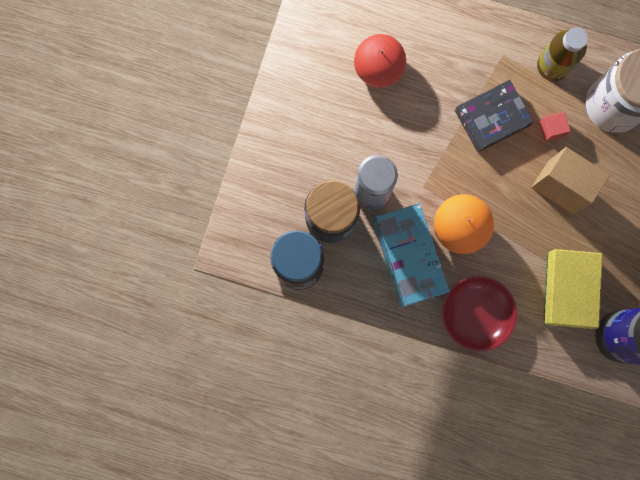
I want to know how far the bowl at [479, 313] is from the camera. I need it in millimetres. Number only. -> 1222
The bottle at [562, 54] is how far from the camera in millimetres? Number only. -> 1179
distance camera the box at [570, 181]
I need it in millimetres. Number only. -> 1154
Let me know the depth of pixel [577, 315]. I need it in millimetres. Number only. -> 1187
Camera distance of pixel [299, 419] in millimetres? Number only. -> 2033
